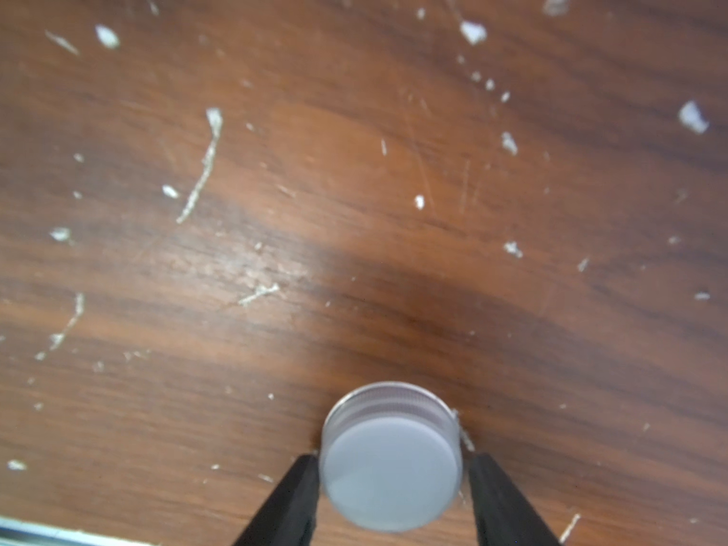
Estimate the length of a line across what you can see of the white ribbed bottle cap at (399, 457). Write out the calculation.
Physical size ~ 3.8 cm
Endpoints: (320, 457), (461, 457)
Apparent size = 461 - 320 = 141 px
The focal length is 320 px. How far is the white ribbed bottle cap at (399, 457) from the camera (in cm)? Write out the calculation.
Distance = focal length * physical size / apparent size = 320 * 3.8 / 141 = 8.6 cm
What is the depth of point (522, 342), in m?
0.091
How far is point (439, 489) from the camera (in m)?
0.087
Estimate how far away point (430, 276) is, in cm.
8.4
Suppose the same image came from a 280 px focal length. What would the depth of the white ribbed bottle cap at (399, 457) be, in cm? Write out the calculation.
Distance = focal length * physical size / apparent size = 280 * 3.8 / 141 = 7.5 cm
